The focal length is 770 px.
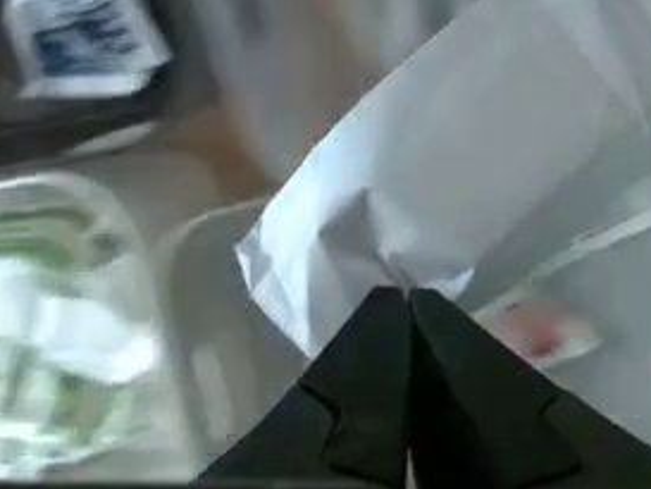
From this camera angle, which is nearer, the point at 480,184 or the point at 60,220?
the point at 480,184

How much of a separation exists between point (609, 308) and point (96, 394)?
206 mm

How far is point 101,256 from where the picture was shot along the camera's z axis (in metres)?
0.278

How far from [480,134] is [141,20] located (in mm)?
199

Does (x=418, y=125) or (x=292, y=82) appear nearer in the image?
(x=418, y=125)

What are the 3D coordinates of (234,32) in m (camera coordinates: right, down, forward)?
(-0.033, -0.078, 0.281)

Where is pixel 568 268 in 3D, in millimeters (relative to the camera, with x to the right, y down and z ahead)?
(87, 8, 275)

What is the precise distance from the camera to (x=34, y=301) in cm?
30.8

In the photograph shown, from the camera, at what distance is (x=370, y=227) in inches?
4.85

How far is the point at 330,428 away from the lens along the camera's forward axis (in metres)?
0.067

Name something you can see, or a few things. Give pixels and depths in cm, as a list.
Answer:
- white packet (497, 125): 12.4 cm

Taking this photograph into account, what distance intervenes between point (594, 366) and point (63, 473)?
0.730ft

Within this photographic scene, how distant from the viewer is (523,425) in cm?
6.8

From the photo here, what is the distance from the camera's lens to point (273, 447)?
0.210 feet

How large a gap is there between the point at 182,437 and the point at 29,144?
0.444 ft

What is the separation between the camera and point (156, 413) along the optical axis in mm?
318

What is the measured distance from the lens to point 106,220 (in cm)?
26.2

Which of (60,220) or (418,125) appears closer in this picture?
(418,125)
